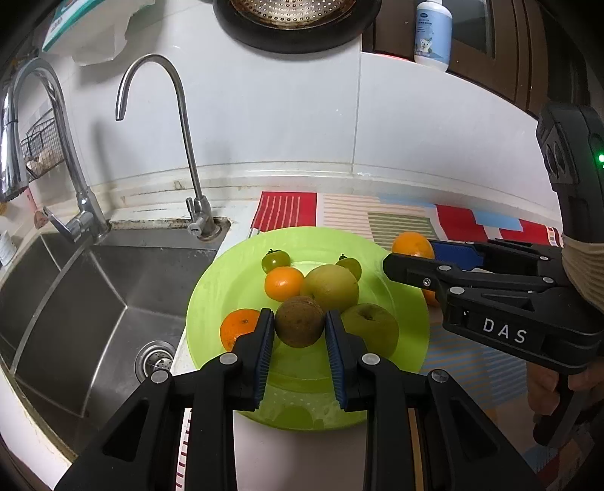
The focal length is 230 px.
Is the round brown rough-skinned fruit @ <298, 317> too wide for a parallel gripper with a 2 inches stroke?
=> No.
Looking at the frame, which way is the round lime-green plate @ <298, 396> from the round brown rough-skinned fruit @ <298, 317>, up or down?
=> down
